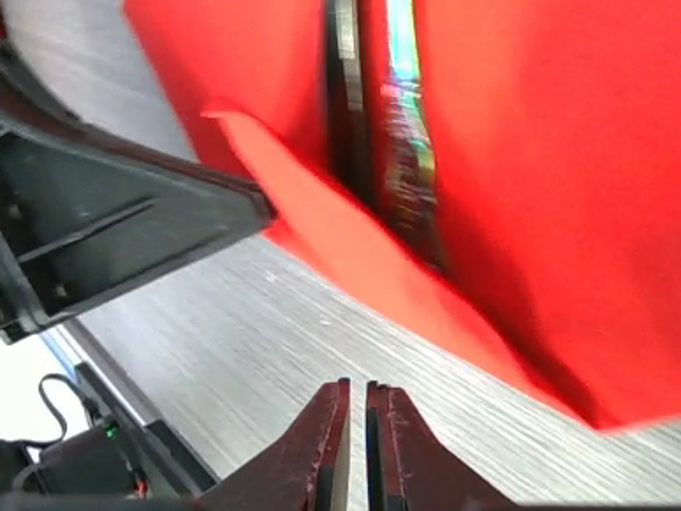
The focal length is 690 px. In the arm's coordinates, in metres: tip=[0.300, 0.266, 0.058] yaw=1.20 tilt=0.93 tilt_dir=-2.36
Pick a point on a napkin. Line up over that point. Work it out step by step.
Napkin: pixel (634, 141)
Going straight down, the gripper lands at: (470, 345)
Error right in the image ≈ 0.028 m
Error up in the image ≈ 0.056 m
Image right, in the arm's axes = (cos(yaw), sin(yaw)) = (cos(1.20), sin(1.20)) = (0.362, 0.932)
Image up, in the arm's axes = (-sin(yaw), cos(yaw)) = (-0.932, 0.362)
Move = error right · image right + error up · image up = 0.028 · (0.362, 0.932) + 0.056 · (-0.932, 0.362) = (-0.042, 0.046) m
Goal = tip + move = (0.300, 0.266) + (-0.042, 0.046) = (0.258, 0.312) m
Distance to move = √((-0.042)² + 0.046²) = 0.062 m
Already lined up (within 0.02 m)? 0.062 ≥ 0.02, so no
